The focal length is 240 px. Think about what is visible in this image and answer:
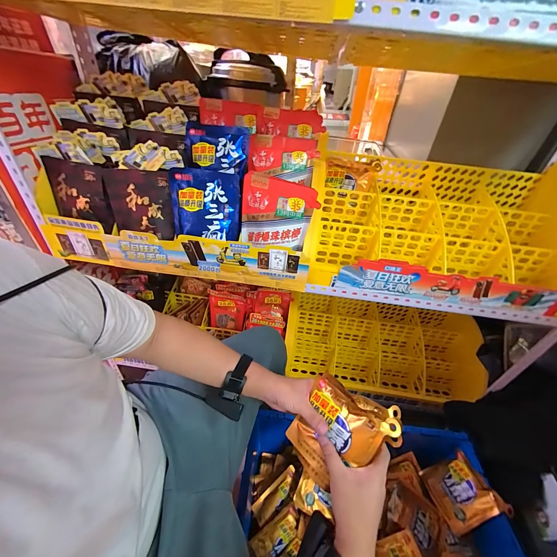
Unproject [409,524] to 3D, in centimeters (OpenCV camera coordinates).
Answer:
(28.8, 53.8, 53.6)

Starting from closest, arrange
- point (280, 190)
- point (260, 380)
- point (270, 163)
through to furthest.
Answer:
point (260, 380), point (280, 190), point (270, 163)

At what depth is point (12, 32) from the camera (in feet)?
1.707

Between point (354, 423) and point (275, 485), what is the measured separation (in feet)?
1.375

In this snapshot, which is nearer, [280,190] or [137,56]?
[280,190]

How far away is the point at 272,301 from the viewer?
889mm

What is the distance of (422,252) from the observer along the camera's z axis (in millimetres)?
625

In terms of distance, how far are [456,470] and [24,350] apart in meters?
0.889

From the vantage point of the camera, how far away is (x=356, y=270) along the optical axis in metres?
0.547

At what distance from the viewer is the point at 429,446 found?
2.216 feet

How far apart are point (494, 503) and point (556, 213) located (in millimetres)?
718

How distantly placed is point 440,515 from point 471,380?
1.626 feet

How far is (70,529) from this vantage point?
0.723ft

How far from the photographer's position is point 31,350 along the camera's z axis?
0.216 meters

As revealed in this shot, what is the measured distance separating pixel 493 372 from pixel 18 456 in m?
1.024

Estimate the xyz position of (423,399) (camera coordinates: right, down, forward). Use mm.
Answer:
(478, 398, 809)

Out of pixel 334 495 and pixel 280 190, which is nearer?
pixel 334 495

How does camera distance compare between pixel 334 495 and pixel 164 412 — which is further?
pixel 164 412

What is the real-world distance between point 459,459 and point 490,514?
0.105 m

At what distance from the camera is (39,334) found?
0.739ft

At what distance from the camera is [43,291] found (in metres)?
0.236

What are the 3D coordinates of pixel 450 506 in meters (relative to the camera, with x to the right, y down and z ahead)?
(0.409, 0.540, 0.581)

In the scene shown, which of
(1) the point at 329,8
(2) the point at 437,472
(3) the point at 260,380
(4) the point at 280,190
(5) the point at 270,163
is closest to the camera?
(1) the point at 329,8
